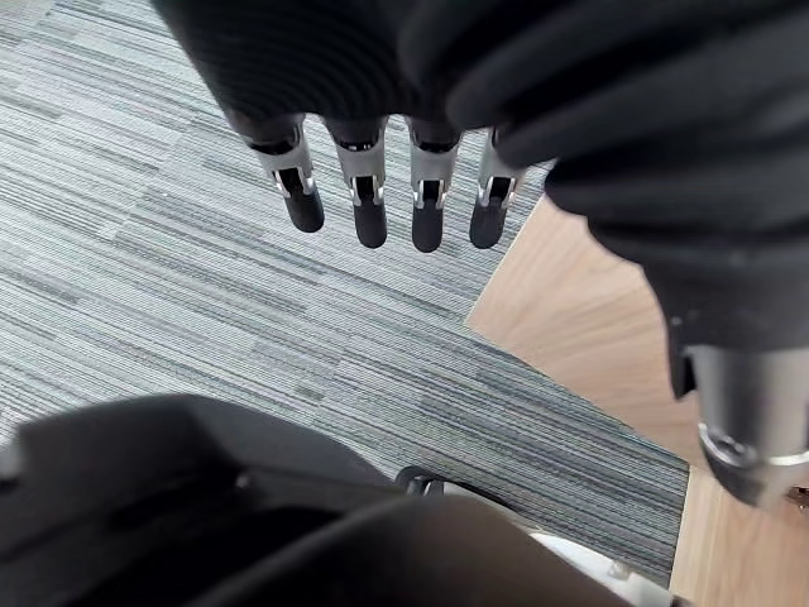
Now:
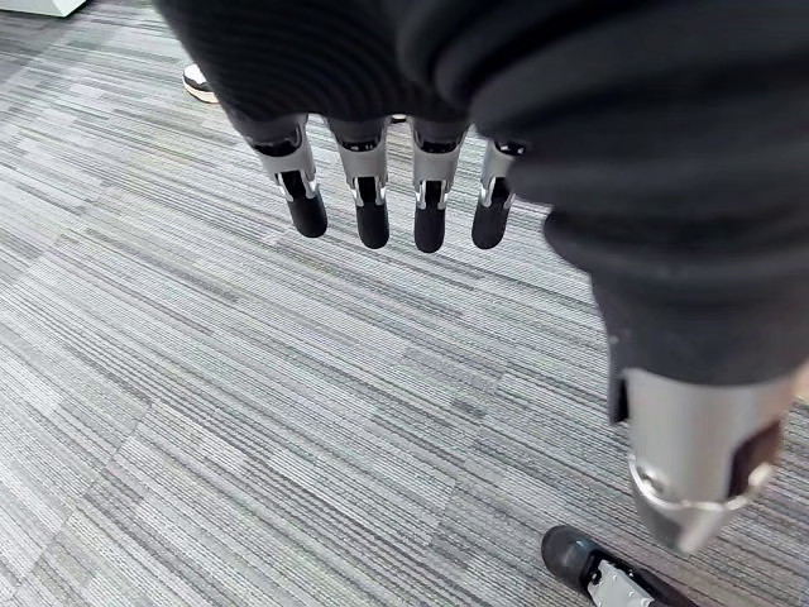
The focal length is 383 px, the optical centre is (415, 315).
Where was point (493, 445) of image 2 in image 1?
[329, 421]
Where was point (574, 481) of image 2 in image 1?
[389, 442]
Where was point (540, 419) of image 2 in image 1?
[367, 396]
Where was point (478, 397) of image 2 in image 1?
[318, 383]
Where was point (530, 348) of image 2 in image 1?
[362, 337]
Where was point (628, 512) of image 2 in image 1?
[426, 460]
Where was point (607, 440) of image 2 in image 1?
[416, 408]
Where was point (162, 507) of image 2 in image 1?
hidden
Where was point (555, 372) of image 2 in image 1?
[381, 356]
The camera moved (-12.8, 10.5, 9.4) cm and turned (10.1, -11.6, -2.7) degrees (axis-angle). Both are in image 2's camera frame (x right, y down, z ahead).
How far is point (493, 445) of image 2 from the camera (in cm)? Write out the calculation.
Same point in image 1: (329, 421)
Lens distortion: small
Without the rotation = (329, 421) rotated by (-10.1, 11.6, 2.7) degrees = (398, 492)
Disparity in x = 398 − 493 = -95 px
Pixels from centre = 398 − 415 = -17 px
Depth = (focal length × move right − pixels from centre × move ahead) / disparity = (383 × (-12.8) − (-17) × 9.4) / (-95) = (-4902.4 − (-159.8)) / (-95) = -4742.6 / (-95) = 49.9 cm
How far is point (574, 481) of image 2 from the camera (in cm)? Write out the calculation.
Same point in image 1: (389, 442)
Lens distortion: small
Without the rotation = (389, 442) rotated by (-10.1, 11.6, 2.7) degrees = (460, 524)
Disparity in x = 460 − 574 = -114 px
Pixels from centre = 460 − 415 = 45 px
Depth = (focal length × move right − pixels from centre × move ahead) / disparity = (383 × (-12.8) − 45 × 9.4) / (-114) = (-4902.4 − 423) / (-114) = -5325.4 / (-114) = 46.7 cm
